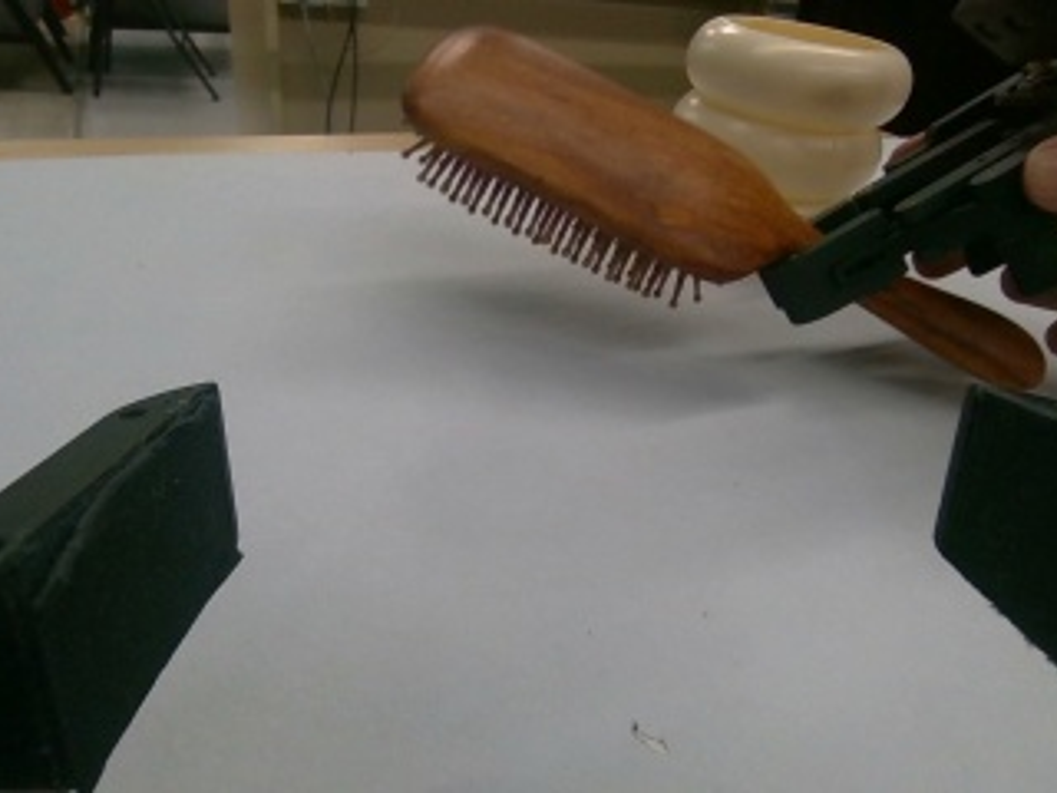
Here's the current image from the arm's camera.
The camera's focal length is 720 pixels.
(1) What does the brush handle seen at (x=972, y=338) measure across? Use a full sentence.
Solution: The brush handle seen at (x=972, y=338) has a width of 21 millimetres.
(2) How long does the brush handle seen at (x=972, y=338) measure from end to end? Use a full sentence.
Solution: Lengthwise, the brush handle seen at (x=972, y=338) comes in at around 63 millimetres.
